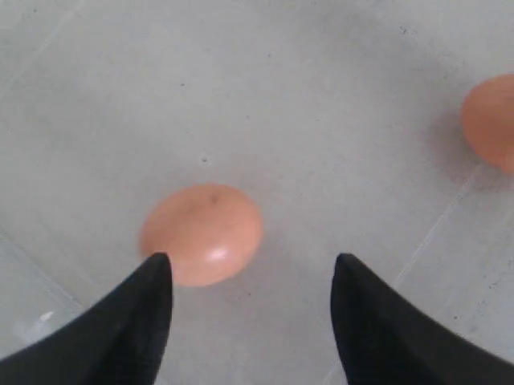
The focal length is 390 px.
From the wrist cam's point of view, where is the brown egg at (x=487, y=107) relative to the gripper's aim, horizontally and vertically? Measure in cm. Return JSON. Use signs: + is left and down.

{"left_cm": -10.4, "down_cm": -3.9}

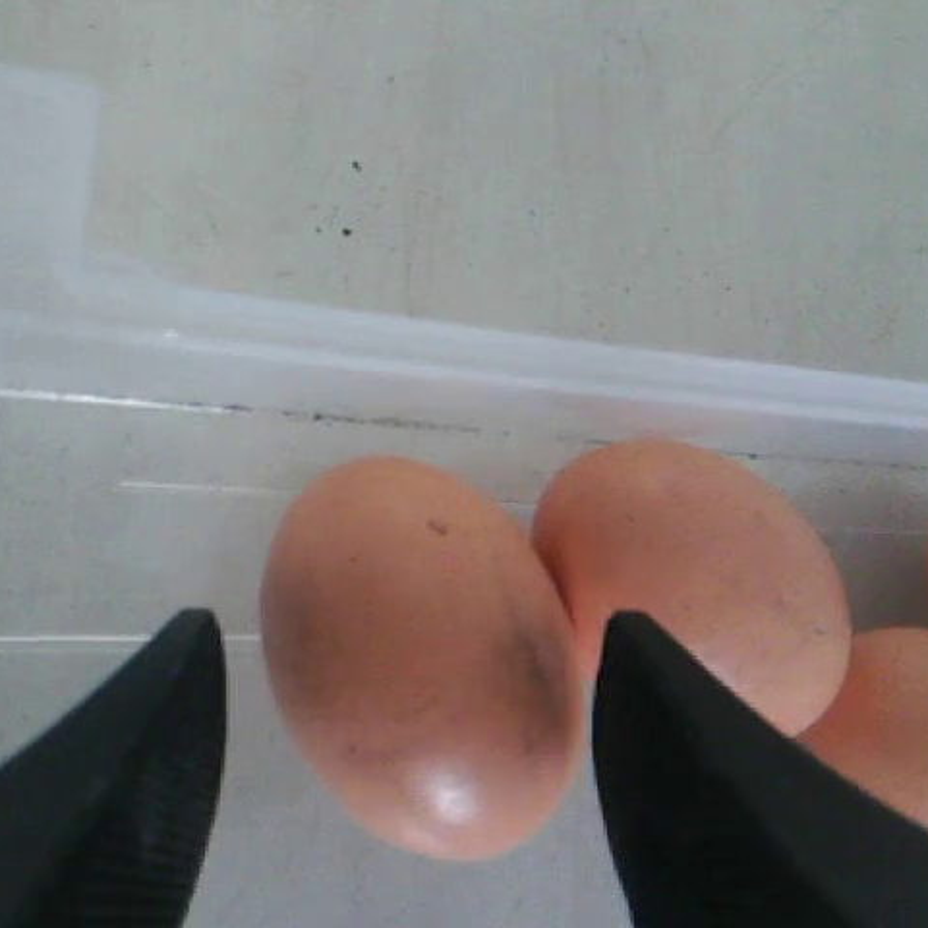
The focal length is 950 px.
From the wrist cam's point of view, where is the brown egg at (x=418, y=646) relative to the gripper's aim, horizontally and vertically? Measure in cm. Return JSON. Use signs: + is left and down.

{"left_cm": 0.0, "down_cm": -0.6}

